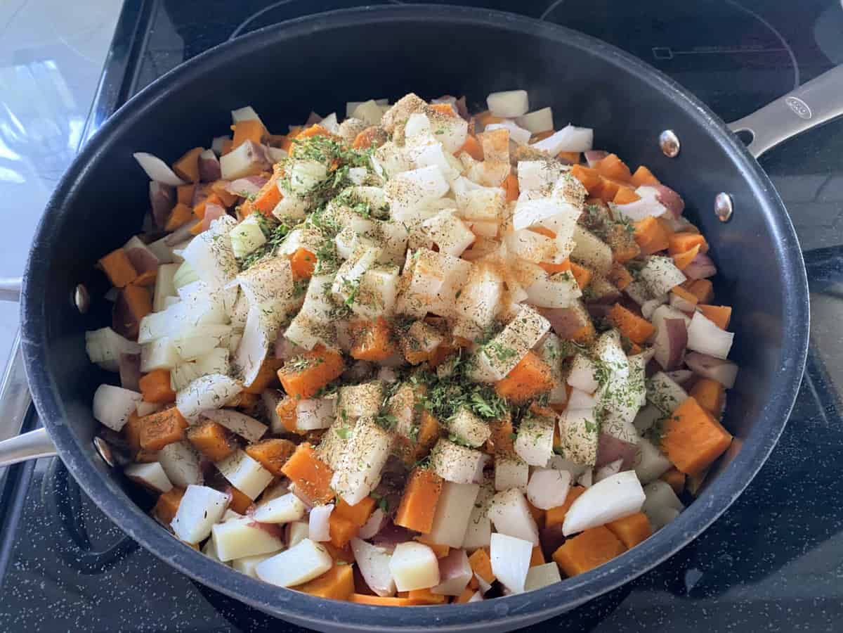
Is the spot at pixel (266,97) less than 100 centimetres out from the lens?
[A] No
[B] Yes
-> B
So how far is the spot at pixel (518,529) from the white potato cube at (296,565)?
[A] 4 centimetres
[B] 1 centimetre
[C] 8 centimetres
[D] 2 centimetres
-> C
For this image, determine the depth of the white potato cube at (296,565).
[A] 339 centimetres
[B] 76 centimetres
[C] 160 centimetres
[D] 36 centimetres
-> D
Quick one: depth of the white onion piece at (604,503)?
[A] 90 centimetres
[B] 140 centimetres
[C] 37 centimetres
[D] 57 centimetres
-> C
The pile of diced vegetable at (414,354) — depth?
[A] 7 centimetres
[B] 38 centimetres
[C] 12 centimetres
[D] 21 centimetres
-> B
